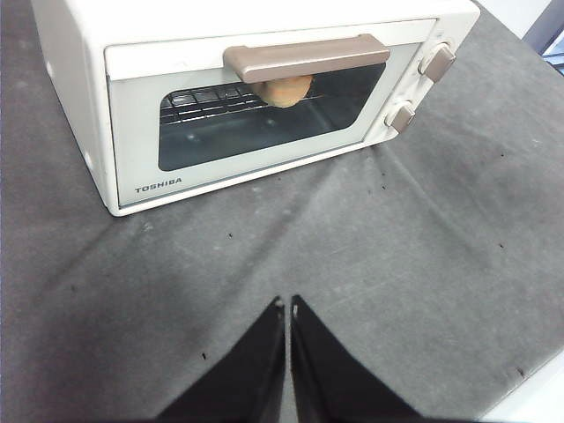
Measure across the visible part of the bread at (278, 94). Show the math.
Physical size ≈ 4.6 cm
Edges: (260, 97), (309, 89)
Size in pixels = √((309 - 260)² + (97 - 89)²) = 50 px
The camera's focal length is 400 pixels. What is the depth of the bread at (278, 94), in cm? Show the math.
Distance = focal length × physical size / size in pixels = 400 × 4.6 / 50 = 36.8 cm
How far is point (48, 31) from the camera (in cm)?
33.1
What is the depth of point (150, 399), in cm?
30.5
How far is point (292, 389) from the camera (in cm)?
33.9
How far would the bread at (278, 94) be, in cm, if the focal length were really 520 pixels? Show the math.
Distance = focal length × physical size / size in pixels = 520 × 4.6 / 50 = 47.8 cm
